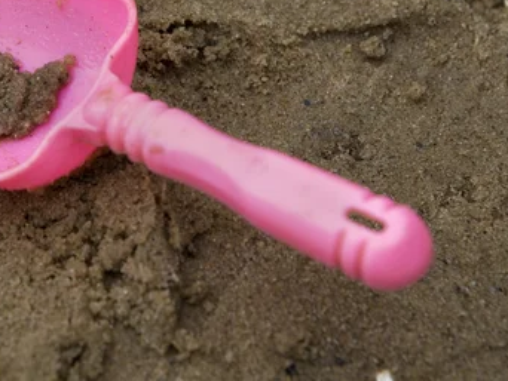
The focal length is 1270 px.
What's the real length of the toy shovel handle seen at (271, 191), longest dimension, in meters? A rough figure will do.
0.10 m
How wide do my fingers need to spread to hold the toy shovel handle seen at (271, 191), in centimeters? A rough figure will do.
2 cm
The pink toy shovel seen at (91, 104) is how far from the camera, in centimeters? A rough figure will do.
39 cm
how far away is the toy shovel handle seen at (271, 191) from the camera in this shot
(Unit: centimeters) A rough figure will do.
35 cm
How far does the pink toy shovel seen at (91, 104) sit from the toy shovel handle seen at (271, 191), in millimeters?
67 mm
